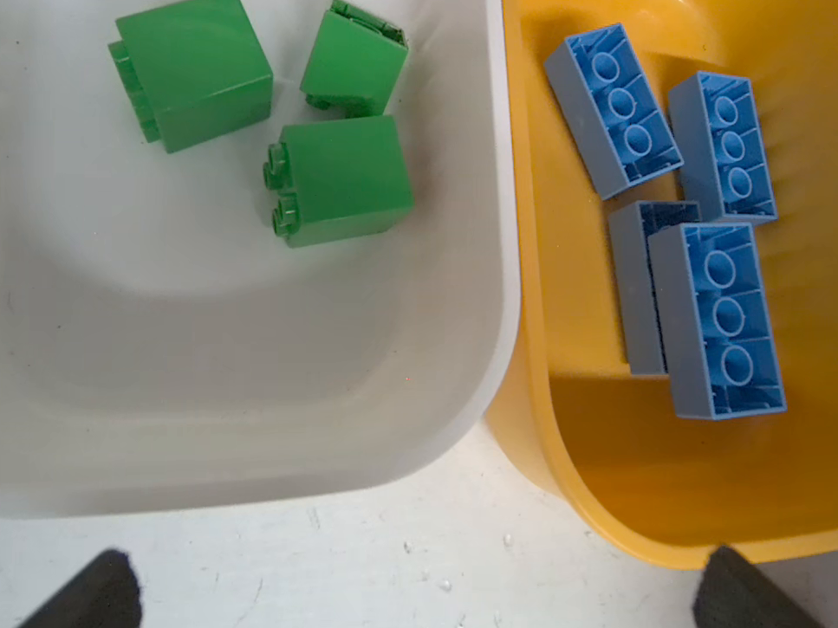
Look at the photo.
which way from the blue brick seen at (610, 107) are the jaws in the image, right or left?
left

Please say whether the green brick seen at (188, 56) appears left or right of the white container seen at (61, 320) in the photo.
right

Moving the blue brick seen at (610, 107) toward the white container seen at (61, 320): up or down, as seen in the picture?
down

